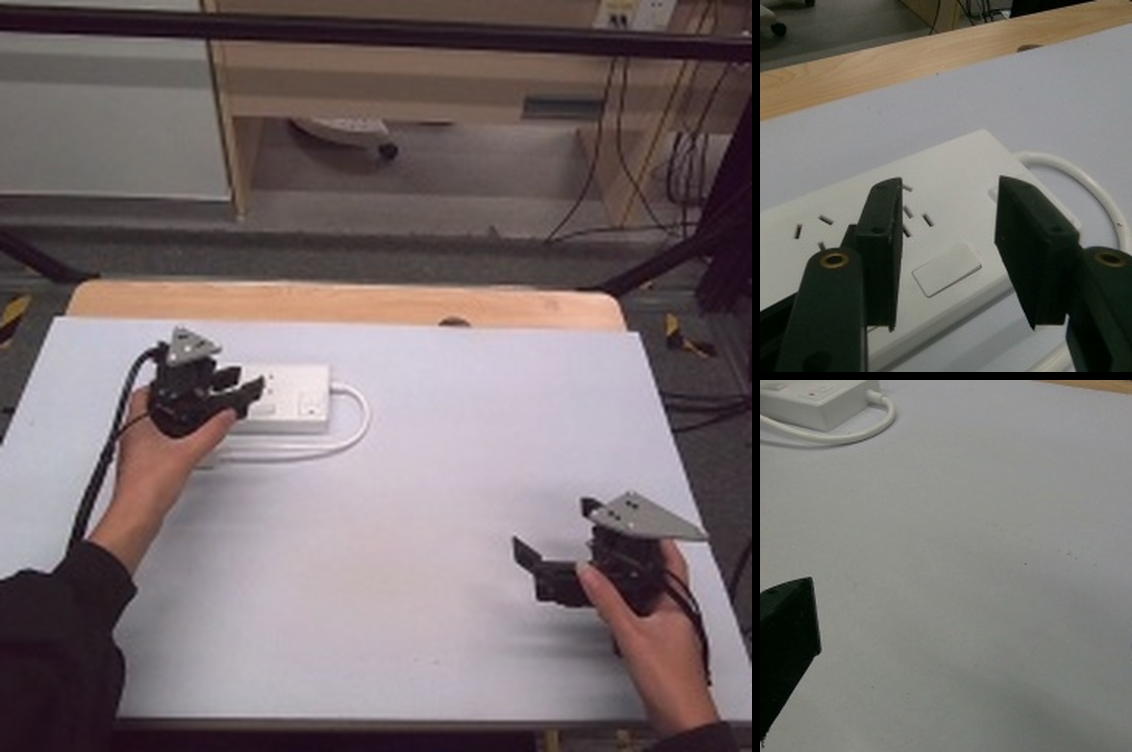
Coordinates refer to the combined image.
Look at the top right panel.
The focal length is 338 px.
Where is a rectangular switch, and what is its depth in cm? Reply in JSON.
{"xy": [946, 270], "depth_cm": 14.9}
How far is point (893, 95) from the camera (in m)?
0.27
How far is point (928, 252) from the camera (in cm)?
15.5
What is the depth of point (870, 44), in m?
1.59
